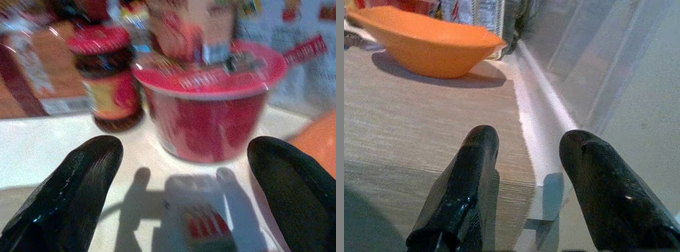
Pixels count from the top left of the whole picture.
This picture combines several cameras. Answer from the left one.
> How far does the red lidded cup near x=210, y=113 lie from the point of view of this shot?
6.2 in
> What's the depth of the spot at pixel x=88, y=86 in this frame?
8.5 in
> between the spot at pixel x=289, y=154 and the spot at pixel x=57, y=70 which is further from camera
the spot at pixel x=57, y=70
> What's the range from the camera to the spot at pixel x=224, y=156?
7.7 in
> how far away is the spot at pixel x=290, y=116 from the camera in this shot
9.7 in
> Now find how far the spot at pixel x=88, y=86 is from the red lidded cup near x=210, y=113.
5.1 in
